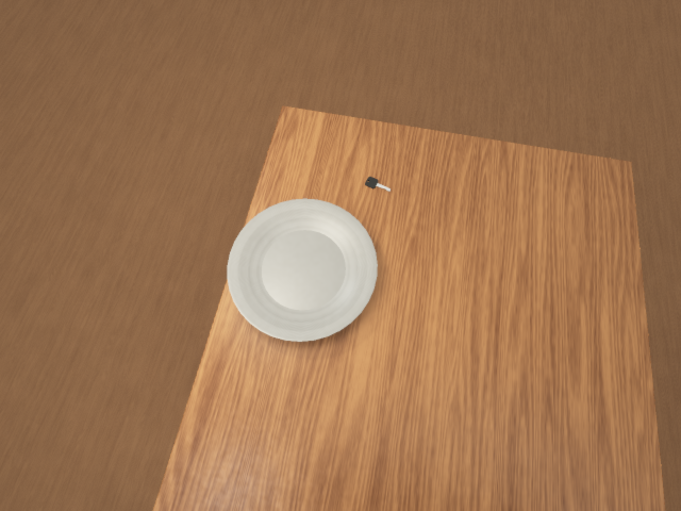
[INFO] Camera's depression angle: 70 deg
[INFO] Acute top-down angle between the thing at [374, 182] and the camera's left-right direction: 27 deg
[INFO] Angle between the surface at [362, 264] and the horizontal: 23 deg
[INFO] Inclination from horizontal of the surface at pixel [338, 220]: 24 deg
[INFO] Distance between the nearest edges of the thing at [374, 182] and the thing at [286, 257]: 8.3cm
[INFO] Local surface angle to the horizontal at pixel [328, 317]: 22 deg
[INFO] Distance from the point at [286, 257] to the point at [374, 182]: 23.1cm
